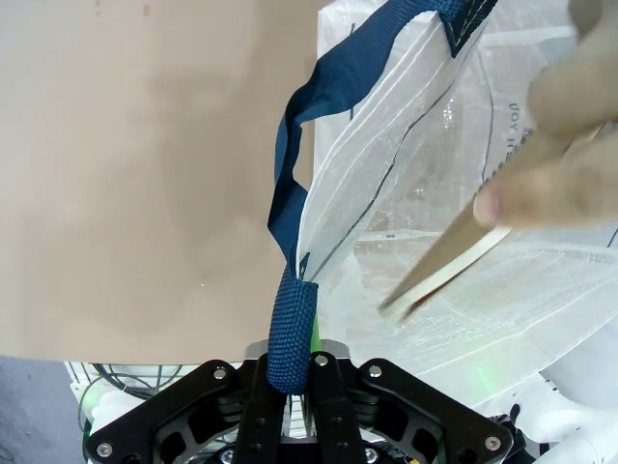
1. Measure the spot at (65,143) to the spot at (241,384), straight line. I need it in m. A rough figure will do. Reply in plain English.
The distance separating the spot at (65,143) and the spot at (241,384) is roughly 0.33 meters.
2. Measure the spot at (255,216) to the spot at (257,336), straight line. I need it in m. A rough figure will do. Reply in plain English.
The distance separating the spot at (255,216) and the spot at (257,336) is roughly 0.15 meters.
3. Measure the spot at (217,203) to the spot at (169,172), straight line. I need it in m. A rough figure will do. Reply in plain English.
The distance separating the spot at (217,203) and the spot at (169,172) is roughly 0.06 meters.
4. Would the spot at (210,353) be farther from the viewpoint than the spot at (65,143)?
Yep
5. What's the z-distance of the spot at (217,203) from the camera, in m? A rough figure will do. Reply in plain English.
The photo places the spot at (217,203) at a depth of 0.35 meters.
